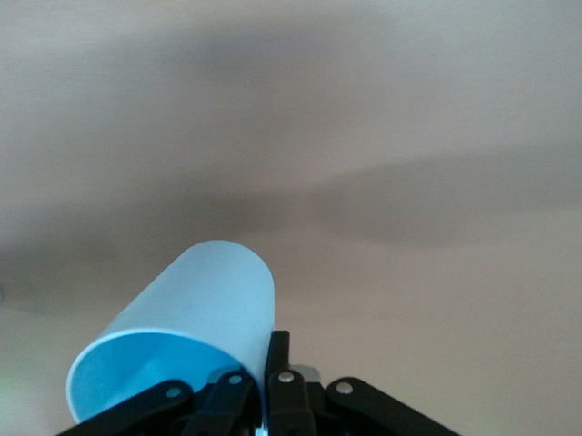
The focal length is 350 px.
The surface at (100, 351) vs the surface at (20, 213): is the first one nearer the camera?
yes
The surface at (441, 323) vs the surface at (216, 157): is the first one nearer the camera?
no
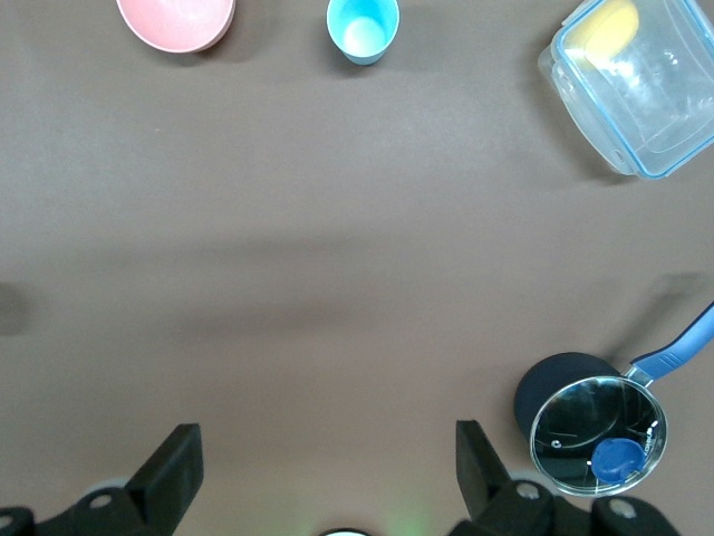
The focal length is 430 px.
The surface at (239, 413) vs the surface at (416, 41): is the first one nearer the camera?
no
